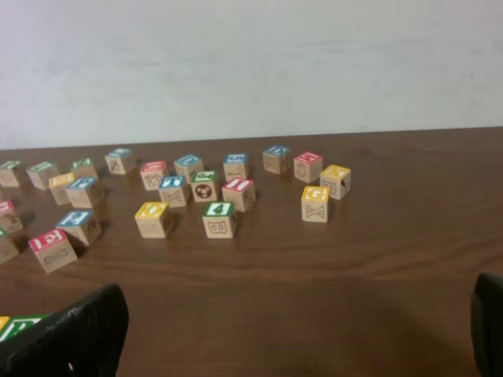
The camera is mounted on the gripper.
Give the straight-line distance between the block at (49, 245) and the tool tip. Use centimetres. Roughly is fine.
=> About 35 cm
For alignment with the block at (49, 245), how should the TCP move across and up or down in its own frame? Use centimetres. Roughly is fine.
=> Left: 25 cm; down: 12 cm
